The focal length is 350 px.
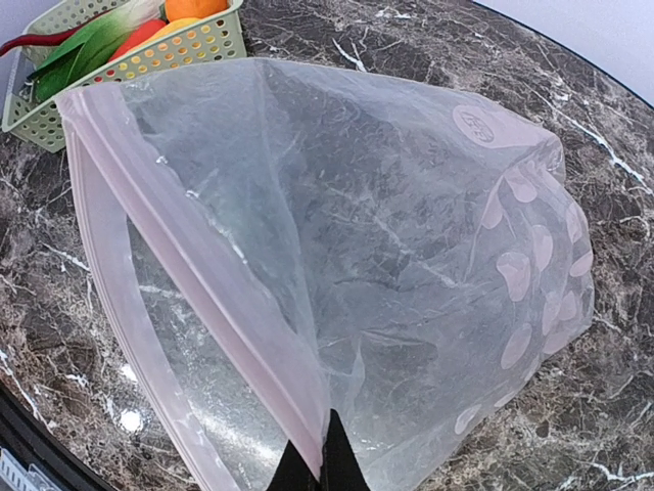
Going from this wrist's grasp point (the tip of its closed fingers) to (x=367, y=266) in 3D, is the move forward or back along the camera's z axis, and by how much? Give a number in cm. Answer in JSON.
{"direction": "forward", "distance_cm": 19.7}

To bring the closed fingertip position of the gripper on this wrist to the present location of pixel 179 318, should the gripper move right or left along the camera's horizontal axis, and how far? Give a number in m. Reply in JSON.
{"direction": "left", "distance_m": 0.121}

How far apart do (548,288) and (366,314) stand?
0.584ft

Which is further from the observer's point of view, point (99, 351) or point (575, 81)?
point (575, 81)

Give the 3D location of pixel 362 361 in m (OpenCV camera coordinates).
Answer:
(0.036, 0.092, 0.268)

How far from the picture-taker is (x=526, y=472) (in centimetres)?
23.8

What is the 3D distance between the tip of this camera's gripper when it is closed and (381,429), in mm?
196

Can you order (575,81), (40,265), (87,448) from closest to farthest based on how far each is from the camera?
(87,448) < (40,265) < (575,81)

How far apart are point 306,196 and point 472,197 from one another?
0.156 meters

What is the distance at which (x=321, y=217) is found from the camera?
1.003 ft

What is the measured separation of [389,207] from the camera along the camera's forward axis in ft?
1.002

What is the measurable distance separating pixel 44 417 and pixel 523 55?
0.697m

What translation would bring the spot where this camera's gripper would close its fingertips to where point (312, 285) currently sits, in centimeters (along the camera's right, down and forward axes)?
(-0.5, -1.9, 19.5)

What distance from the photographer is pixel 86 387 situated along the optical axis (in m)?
0.275

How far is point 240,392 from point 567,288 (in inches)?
12.40

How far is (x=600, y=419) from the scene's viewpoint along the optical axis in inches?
9.52

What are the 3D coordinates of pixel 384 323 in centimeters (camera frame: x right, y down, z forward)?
(5.5, 6.3, 27.7)

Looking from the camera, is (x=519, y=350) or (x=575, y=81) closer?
(x=519, y=350)

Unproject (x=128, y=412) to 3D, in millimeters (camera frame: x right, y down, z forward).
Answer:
(-176, 155, 269)

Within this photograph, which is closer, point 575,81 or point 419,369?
point 419,369

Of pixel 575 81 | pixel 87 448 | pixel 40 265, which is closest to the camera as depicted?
pixel 87 448

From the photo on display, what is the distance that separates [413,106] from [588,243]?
0.230 m

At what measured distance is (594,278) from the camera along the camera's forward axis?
275mm

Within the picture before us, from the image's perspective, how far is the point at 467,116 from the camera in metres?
0.324

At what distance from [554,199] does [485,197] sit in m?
0.082

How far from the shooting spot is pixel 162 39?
0.264 meters

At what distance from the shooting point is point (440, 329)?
0.903 ft
